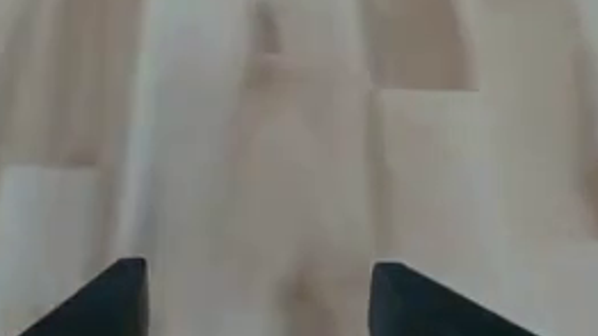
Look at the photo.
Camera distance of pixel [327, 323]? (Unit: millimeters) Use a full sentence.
Pixel [327, 323] has a depth from the camera of 238 millimetres.
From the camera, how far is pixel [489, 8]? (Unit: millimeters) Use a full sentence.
The camera sees pixel [489, 8] at a depth of 326 millimetres.
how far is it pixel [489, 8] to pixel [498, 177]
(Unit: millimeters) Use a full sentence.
Measured in 3D, the distance from pixel [489, 8] to pixel [498, 177] is 86 millimetres.
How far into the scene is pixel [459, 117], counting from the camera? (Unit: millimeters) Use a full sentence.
Pixel [459, 117] sits 290 millimetres from the camera.
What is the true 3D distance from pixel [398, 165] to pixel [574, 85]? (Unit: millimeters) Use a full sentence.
The straight-line distance between pixel [398, 165] and pixel [574, 85] is 83 millimetres.
